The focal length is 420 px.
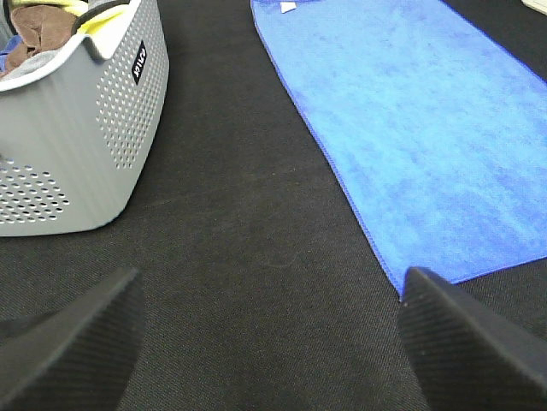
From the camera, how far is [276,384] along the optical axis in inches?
13.23

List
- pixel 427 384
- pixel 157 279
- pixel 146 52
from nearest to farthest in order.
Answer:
pixel 427 384 < pixel 157 279 < pixel 146 52

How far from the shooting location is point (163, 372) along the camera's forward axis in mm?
345

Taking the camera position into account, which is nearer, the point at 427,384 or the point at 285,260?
the point at 427,384

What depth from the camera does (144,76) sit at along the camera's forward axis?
484 mm

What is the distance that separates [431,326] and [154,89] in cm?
48.4

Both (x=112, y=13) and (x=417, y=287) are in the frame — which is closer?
(x=417, y=287)

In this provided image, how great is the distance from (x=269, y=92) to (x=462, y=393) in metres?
0.526

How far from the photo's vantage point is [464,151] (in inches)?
19.62

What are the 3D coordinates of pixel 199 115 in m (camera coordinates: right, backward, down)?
(-0.095, -0.556, -0.094)

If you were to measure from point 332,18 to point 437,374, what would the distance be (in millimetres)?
694

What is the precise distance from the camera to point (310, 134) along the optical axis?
1.730 feet

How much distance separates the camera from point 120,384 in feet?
0.342

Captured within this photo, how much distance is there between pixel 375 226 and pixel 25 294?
341mm

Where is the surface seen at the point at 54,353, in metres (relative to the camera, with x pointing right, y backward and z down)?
(-0.038, -0.075, 0.029)

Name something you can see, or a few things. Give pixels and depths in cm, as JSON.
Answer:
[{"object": "basket", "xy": [77, 128], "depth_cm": 34.8}, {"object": "towel", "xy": [419, 128], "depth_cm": 52.7}]

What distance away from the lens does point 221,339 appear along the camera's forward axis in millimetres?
360

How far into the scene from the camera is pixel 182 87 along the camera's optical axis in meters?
0.597
